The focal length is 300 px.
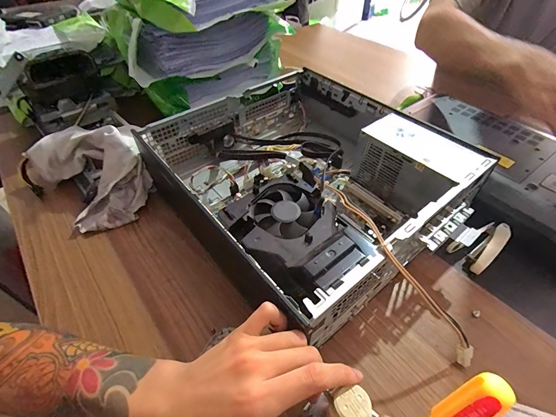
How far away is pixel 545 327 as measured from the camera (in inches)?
13.40

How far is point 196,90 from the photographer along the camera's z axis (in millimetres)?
598

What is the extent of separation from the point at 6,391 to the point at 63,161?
1.147 ft

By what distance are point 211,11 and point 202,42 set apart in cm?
5.0

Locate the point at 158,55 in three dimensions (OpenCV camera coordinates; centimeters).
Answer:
(-20.6, -26.4, 51.7)

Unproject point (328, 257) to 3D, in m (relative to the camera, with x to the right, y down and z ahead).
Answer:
(0.047, 0.046, 0.279)

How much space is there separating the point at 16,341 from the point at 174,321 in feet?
0.707

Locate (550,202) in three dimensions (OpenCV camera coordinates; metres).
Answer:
(0.379, -0.009, 0.417)

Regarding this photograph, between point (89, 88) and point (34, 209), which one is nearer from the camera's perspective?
point (34, 209)

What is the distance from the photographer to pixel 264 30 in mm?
567

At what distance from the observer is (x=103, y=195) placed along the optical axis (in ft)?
1.492

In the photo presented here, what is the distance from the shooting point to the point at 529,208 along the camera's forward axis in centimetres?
41.3

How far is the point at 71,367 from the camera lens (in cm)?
26.0

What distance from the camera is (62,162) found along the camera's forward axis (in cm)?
49.3

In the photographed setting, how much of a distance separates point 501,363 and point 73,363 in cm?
41.2

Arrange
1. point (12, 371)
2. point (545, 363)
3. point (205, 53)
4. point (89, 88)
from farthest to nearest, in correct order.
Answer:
point (89, 88) > point (205, 53) > point (545, 363) > point (12, 371)

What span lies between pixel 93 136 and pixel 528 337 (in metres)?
0.623

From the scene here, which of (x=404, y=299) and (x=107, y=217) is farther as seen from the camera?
(x=107, y=217)

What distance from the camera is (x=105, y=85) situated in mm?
691

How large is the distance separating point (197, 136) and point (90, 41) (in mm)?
394

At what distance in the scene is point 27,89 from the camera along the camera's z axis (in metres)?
0.615

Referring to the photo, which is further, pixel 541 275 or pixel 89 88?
pixel 89 88

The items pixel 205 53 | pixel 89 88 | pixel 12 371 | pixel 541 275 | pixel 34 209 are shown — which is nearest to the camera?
pixel 12 371
